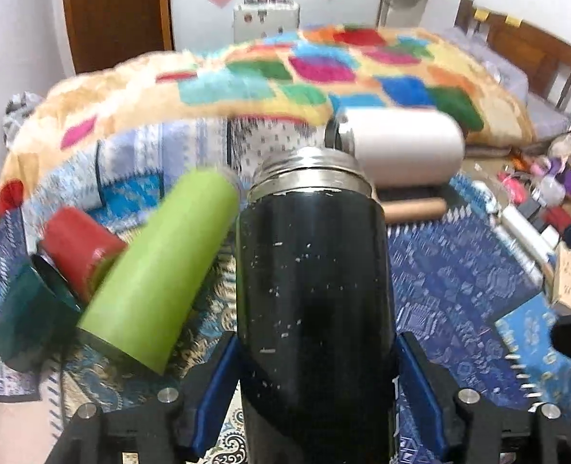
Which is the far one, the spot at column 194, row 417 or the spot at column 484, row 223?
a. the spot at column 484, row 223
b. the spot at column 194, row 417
a
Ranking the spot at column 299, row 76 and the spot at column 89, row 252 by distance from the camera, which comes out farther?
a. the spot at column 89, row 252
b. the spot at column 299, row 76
b
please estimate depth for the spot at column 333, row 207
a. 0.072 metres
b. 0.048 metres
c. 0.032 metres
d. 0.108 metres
d
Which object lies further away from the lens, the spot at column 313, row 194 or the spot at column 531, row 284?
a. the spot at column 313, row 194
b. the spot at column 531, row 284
b
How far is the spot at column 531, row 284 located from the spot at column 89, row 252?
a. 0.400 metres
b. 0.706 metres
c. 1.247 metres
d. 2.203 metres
a
